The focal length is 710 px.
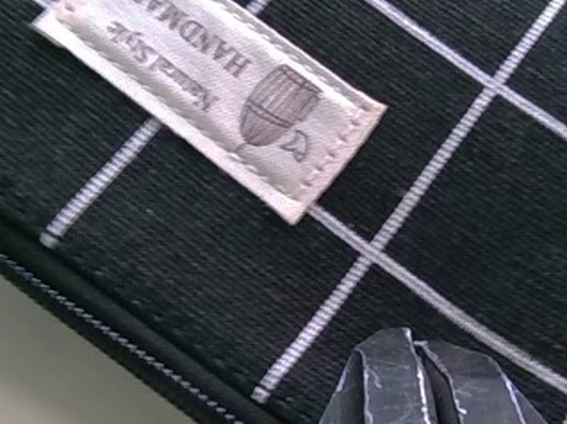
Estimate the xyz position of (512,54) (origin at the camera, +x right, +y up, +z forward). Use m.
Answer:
(0.040, 0.027, 0.121)

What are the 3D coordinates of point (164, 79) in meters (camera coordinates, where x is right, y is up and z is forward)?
(-0.019, 0.021, 0.118)

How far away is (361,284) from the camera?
4.12 inches

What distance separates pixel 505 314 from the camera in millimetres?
102

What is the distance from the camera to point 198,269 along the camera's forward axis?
0.105 metres

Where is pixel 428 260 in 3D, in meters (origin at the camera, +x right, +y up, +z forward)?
(0.022, -0.008, 0.106)

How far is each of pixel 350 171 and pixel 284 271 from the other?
0.020 m

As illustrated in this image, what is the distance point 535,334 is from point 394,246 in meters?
0.025

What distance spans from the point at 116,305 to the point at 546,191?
2.72 inches

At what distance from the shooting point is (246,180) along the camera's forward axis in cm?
11.1

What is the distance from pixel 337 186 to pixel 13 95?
53 mm

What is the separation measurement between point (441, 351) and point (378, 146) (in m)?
0.039

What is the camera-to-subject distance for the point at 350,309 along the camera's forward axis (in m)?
0.103

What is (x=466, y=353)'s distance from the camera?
0.086 m

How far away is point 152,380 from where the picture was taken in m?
0.106

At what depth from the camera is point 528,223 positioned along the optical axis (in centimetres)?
10.8

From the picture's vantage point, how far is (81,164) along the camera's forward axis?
0.112 meters

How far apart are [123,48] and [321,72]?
0.107ft
